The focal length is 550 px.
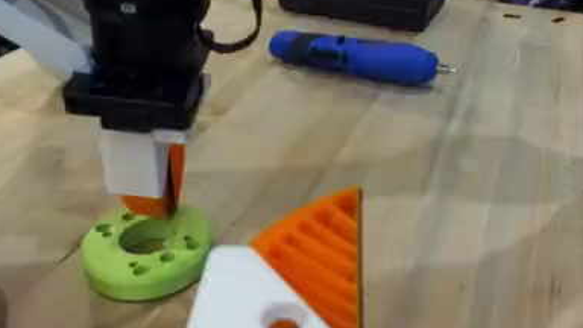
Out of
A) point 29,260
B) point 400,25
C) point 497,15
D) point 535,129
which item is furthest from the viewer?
point 497,15

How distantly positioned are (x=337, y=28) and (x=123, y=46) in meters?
0.528

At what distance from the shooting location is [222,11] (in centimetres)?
86.5

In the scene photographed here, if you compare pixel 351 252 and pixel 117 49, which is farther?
pixel 117 49

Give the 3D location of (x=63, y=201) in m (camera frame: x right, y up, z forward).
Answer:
(-0.184, -0.031, 0.472)

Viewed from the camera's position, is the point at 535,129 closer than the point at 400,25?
Yes

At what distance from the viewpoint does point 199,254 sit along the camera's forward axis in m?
0.384

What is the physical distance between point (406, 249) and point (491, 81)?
13.09 inches

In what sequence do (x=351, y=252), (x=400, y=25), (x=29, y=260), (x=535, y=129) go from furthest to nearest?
1. (x=400, y=25)
2. (x=535, y=129)
3. (x=29, y=260)
4. (x=351, y=252)

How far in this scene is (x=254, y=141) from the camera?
1.779 ft

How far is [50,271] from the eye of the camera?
404 mm

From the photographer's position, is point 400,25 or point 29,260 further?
point 400,25

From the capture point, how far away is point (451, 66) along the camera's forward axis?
0.684 m

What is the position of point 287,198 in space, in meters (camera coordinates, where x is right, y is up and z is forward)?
(-0.002, -0.029, 0.466)

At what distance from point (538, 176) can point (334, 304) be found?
15.78 inches

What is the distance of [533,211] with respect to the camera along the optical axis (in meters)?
0.442

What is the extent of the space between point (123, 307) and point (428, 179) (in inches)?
10.55

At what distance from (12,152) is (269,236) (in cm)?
44.5

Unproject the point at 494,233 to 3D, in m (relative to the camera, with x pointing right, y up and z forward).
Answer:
(0.161, -0.055, 0.422)

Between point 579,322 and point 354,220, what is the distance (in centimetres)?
26.0

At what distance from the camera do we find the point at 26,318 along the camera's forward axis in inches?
14.53

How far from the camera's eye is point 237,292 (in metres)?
0.139

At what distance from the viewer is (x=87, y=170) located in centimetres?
50.9
